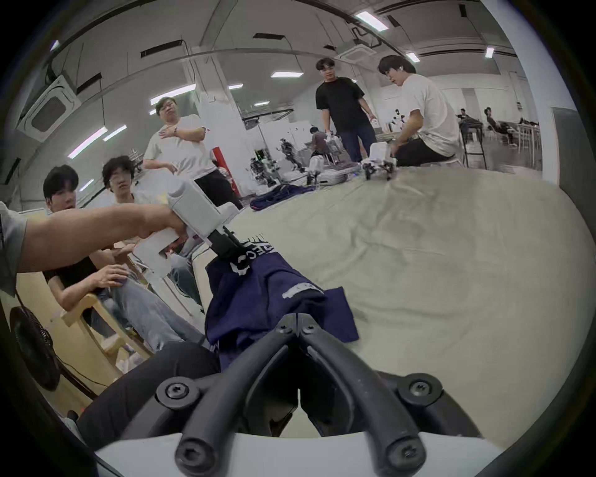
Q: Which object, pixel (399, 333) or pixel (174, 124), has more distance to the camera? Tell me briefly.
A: Pixel (174, 124) is further.
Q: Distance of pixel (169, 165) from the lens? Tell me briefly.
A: 114.0 centimeters or so.
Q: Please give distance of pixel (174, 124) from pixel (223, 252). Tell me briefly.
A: Roughly 154.0 centimeters.
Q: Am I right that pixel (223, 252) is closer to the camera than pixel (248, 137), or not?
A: Yep.
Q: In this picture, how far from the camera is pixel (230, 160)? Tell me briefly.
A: Depth: 422.9 centimeters.
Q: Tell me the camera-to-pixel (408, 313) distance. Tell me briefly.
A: Roughly 21.4 centimeters from the viewpoint.
